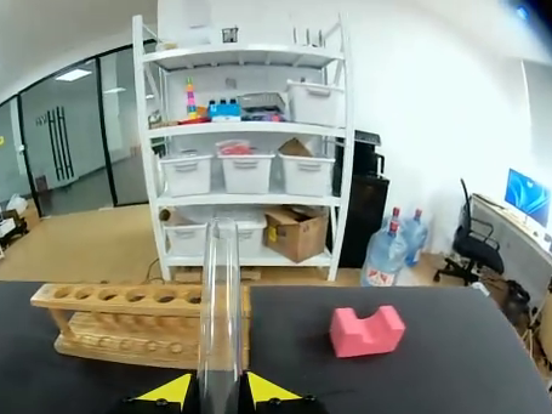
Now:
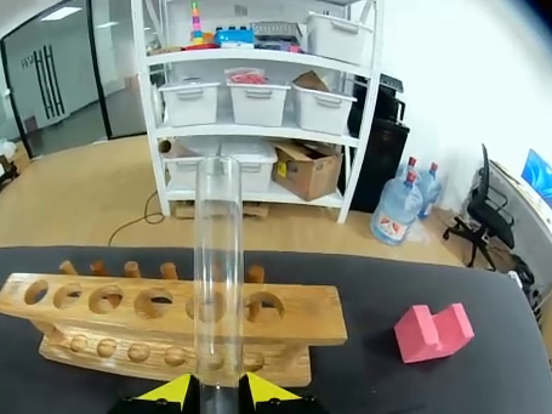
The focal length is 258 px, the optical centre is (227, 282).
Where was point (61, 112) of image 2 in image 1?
[70, 175]
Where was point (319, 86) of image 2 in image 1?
[302, 152]
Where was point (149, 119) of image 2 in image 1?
[151, 188]
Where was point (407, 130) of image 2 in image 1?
[387, 182]
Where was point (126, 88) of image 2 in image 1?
[131, 156]
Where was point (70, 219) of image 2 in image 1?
[77, 279]
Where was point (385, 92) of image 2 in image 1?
[364, 149]
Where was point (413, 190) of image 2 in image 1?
[396, 238]
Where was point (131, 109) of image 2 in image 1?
[135, 178]
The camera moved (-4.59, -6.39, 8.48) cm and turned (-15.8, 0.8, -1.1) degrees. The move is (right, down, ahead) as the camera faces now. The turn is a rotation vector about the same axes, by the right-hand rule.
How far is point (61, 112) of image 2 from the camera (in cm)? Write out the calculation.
Match in image 1: (70, 175)
Lens distortion: too large to triangulate
Depth by eye ≈ 236.1 cm
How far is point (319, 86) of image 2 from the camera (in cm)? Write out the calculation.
Match in image 1: (302, 152)
Lens distortion: too large to triangulate
Depth by eye ≈ 103.0 cm
